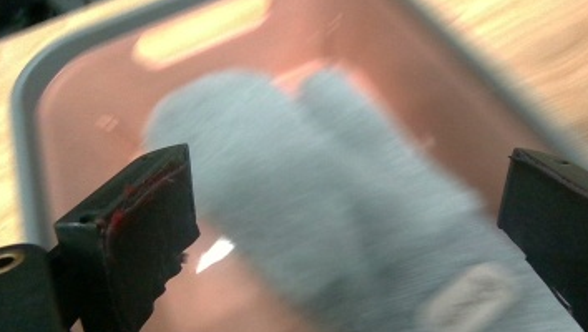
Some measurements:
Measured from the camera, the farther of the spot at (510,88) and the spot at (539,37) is the spot at (539,37).
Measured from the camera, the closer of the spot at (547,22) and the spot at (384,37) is the spot at (384,37).
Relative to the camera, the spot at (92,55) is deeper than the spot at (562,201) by 12.9 centimeters.
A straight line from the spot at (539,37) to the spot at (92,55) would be 30.6 centimeters long.
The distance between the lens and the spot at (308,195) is 15.7 centimeters.
